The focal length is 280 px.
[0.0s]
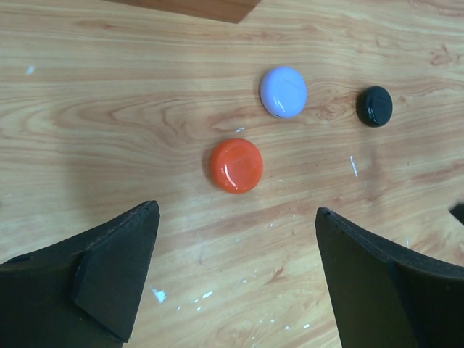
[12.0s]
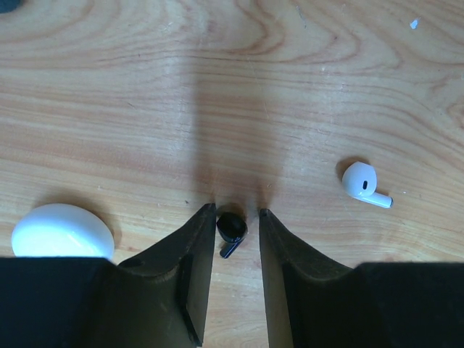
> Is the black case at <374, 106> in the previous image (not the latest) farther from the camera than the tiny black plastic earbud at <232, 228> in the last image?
yes
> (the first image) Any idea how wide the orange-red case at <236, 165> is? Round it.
2 inches
